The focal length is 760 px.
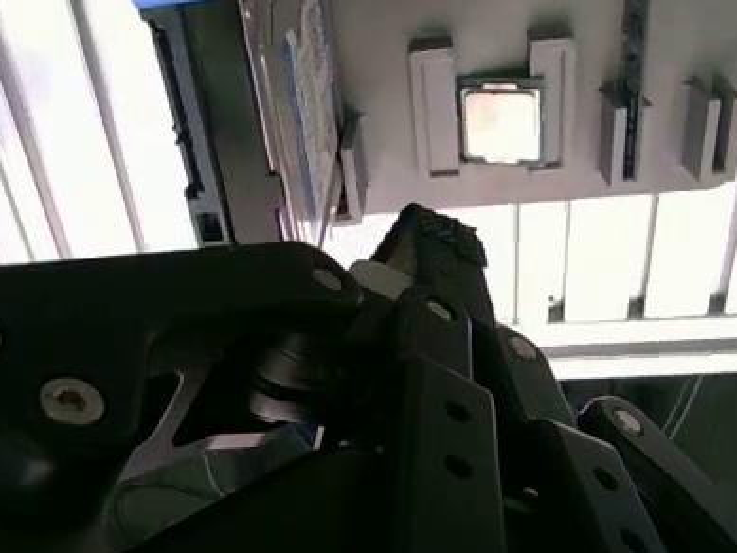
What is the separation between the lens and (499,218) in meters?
0.353

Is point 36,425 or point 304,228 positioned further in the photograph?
point 304,228

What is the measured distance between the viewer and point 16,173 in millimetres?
354

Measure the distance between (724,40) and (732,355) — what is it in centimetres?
16.5

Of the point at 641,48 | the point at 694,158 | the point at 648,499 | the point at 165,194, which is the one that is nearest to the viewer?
the point at 648,499

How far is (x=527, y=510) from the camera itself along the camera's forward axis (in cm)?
9.2

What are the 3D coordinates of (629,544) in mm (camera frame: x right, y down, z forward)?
(30, 31, 84)

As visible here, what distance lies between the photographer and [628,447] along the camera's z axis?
0.362 ft

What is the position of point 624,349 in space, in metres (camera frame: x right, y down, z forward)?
(0.133, 0.038, 0.388)

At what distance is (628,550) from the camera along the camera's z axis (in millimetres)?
80

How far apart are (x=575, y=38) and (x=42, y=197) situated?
0.822 ft

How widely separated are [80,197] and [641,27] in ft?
0.841

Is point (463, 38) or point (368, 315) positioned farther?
point (463, 38)

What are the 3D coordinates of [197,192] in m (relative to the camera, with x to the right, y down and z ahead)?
(-0.041, -0.020, 0.181)

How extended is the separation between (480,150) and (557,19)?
0.195ft

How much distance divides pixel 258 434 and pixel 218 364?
0.037ft

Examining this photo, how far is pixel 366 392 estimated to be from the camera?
108 mm

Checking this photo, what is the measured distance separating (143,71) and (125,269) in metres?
0.257

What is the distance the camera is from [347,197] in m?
0.305

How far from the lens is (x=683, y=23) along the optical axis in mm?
295

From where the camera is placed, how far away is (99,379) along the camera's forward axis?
0.251 ft

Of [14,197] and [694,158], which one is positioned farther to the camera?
[14,197]

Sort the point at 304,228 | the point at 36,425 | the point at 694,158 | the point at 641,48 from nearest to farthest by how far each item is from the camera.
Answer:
the point at 36,425 → the point at 304,228 → the point at 641,48 → the point at 694,158
